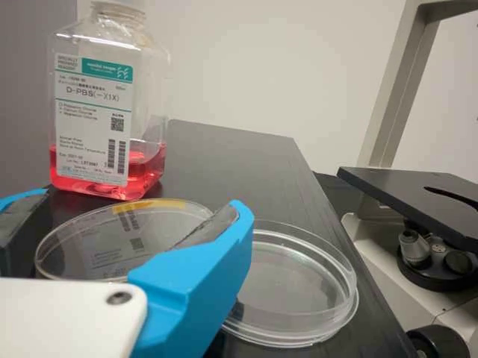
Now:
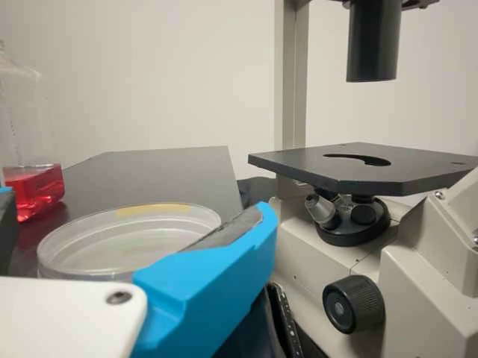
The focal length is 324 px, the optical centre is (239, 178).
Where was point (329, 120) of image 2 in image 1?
hidden
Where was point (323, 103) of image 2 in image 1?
hidden
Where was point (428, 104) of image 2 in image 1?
out of view
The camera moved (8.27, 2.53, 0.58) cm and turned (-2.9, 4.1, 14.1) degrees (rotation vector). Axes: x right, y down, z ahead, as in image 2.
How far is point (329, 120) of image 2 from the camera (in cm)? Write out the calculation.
Same point in image 1: hidden, so can't triangulate
Depth by eye ~ 110.7 cm
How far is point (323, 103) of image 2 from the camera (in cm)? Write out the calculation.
Same point in image 1: hidden, so can't triangulate
Depth by eye ~ 108.7 cm
